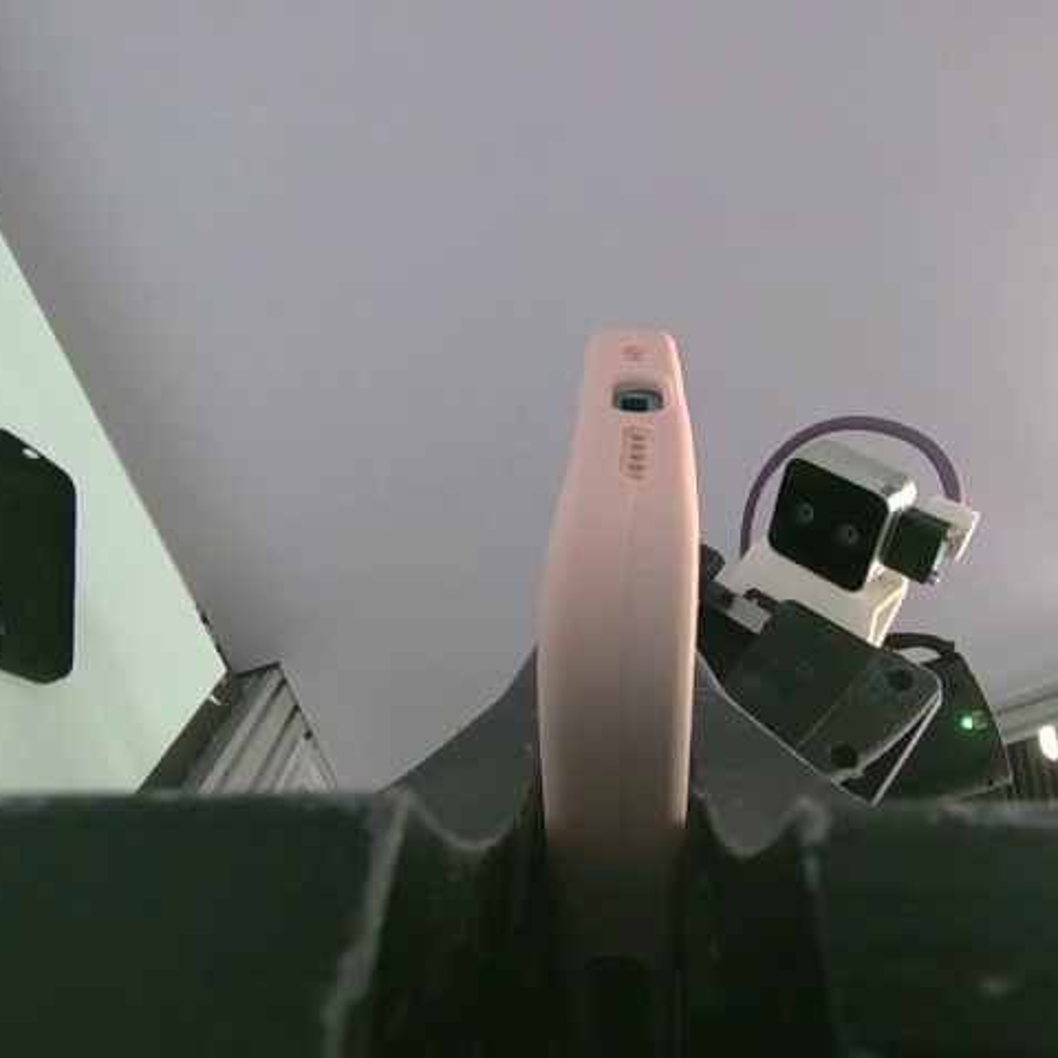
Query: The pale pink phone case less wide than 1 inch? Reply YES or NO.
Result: YES
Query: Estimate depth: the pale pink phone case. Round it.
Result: It's about 3 inches away.
